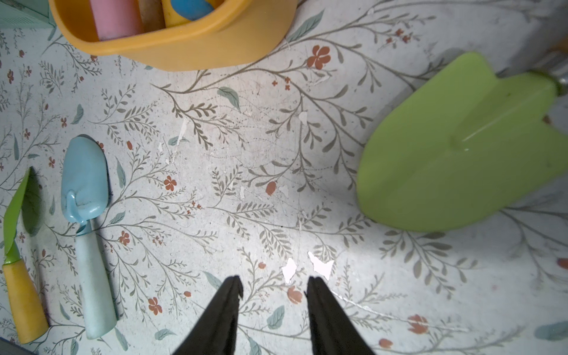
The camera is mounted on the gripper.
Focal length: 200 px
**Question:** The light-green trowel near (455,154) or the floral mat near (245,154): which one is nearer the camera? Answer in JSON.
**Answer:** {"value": "light-green trowel"}

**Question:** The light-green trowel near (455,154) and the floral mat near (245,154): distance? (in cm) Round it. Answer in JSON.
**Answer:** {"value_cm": 14}

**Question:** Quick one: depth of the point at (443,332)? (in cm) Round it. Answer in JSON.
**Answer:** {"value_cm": 13}

